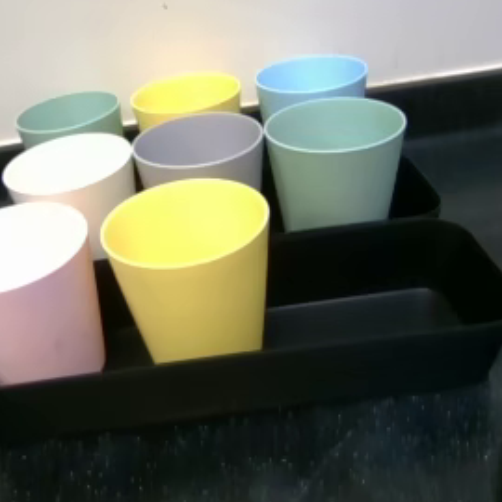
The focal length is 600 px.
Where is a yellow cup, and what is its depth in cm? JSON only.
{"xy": [183, 235], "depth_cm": 31.6}
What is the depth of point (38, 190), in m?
0.39
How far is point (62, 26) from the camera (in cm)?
45.9
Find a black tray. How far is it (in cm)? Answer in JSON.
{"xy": [395, 300], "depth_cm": 33.4}
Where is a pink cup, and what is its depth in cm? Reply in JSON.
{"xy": [43, 339], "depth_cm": 28.3}
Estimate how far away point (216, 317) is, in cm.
26.9
